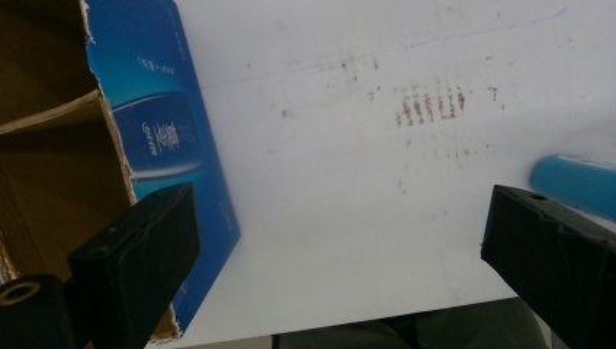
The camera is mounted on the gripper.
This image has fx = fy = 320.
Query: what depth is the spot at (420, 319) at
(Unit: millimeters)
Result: It's 548 millimeters away.
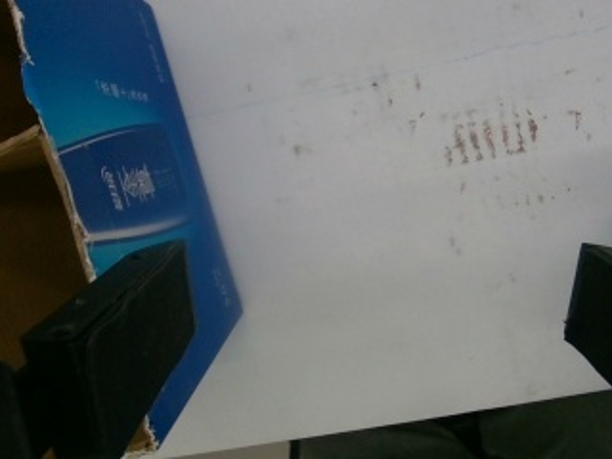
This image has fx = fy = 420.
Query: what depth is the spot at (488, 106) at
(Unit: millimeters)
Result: It's 303 millimeters away.
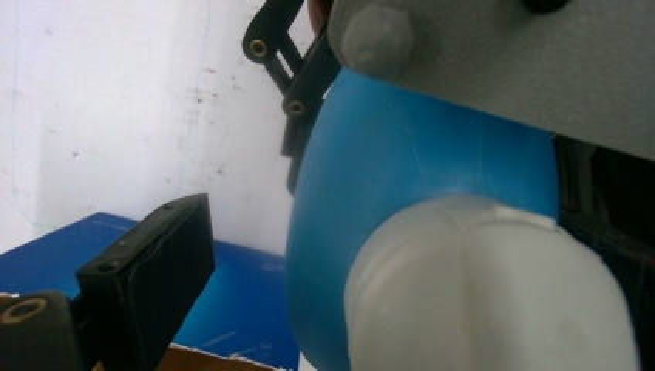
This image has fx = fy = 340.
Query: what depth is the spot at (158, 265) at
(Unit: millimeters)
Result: It's 85 millimeters away.
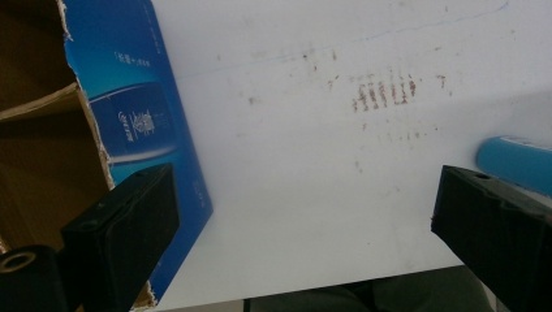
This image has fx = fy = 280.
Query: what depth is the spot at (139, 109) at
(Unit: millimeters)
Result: It's 222 millimeters away.
